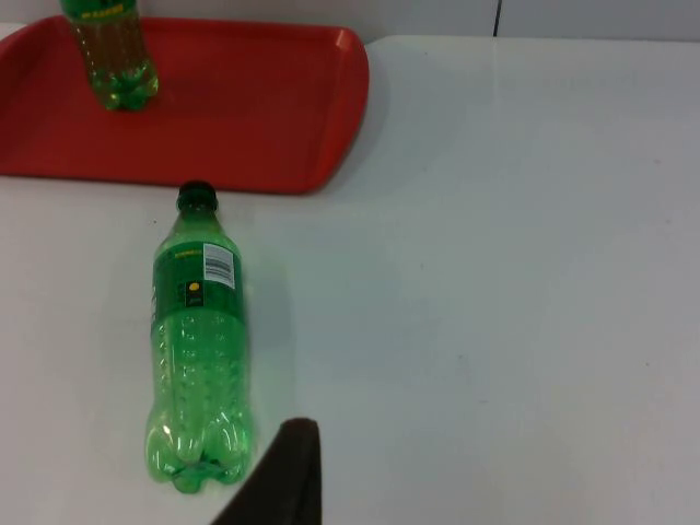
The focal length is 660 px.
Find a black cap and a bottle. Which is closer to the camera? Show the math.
Black cap: at (198, 194), depth ≈ 51.7 cm
Bottle: at (200, 421), depth ≈ 39.0 cm
Comparison: 39.0 < 51.7
Answer: bottle
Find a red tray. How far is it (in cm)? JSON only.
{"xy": [256, 109], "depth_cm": 65.0}
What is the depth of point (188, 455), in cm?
38.3
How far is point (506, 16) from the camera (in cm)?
70.9
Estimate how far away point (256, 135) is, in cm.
62.5
